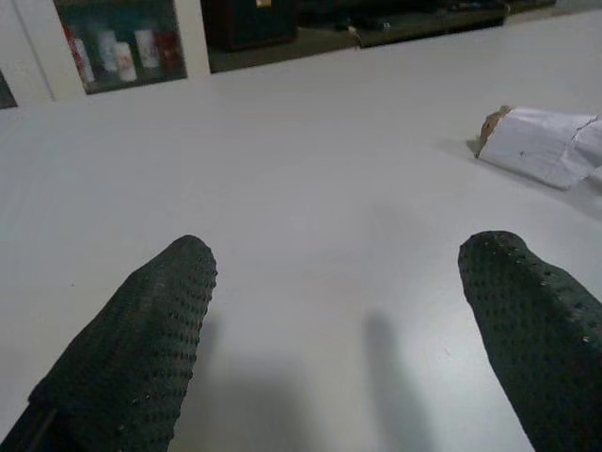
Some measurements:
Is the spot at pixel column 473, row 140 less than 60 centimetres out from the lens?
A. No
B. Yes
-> B.
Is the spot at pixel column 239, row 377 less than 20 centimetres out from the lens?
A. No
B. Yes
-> B.
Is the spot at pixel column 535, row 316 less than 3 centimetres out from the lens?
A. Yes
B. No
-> B.
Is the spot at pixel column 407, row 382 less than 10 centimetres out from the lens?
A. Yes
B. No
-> B.
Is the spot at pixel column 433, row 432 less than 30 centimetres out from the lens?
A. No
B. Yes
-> B.
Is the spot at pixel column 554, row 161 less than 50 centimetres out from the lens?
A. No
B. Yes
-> B.
